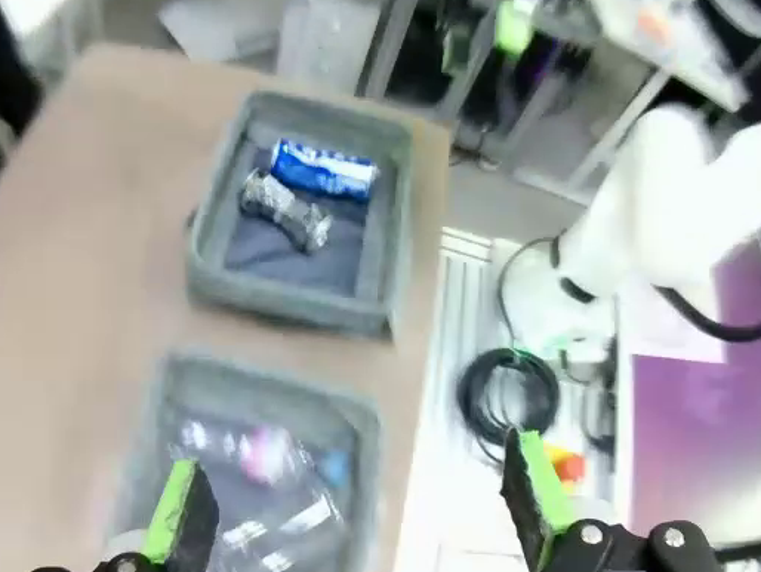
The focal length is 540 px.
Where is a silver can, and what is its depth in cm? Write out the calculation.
Location: (286, 209)
Edges: (245, 184), (326, 241)
Size in the image = √((326 − 245)² + (241 − 184)²) = 99 px
Real size ≈ 12.0 cm
Distance from the camera = focal length × real size ÷ size in the image = 540 × 12.0 ÷ 99 = 65.5 cm
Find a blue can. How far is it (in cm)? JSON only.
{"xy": [323, 171], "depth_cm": 64.9}
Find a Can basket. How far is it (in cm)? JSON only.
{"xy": [375, 236], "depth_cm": 67.3}
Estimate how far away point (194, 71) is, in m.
0.746
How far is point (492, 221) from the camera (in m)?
1.900
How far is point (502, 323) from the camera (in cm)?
82.0
